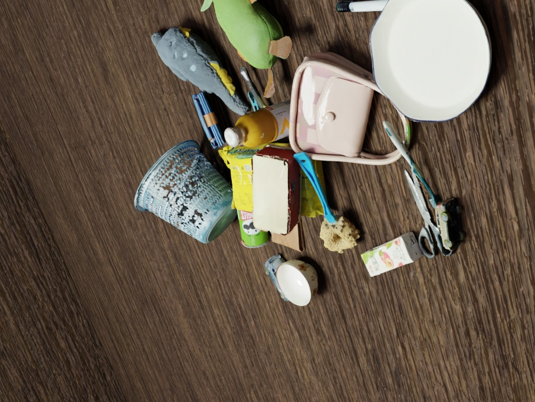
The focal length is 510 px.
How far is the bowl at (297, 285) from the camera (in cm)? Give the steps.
Endpoints: (297, 259), (297, 305)
Physical size: about 10.9 cm
Size in pixels = 305 - 259 = 46 px
Depth = focal length * physical size / size in pixels = 510 * 10.9 / 46 = 120.8 cm
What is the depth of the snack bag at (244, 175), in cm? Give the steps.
Endpoints: (220, 156), (322, 164)
Physical size: about 22.0 cm
Size in pixels = sqrt((322 - 220)^2 + (164 - 156)^2) = 102 px
Depth = focal length * physical size / size in pixels = 510 * 22.0 / 102 = 110.0 cm
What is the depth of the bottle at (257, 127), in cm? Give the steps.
Endpoints: (224, 136), (289, 116)
Physical size: about 13.3 cm
Size in pixels = sqrt((289 - 224)^2 + (136 - 116)^2) = 68 px
Depth = focal length * physical size / size in pixels = 510 * 13.3 / 68 = 99.8 cm
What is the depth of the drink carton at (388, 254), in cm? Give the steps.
Endpoints: (366, 267), (418, 243)
Physical size: about 11.3 cm
Size in pixels = sqrt((418 - 366)^2 + (267 - 243)^2) = 57 px
Depth = focal length * physical size / size in pixels = 510 * 11.3 / 57 = 101.1 cm
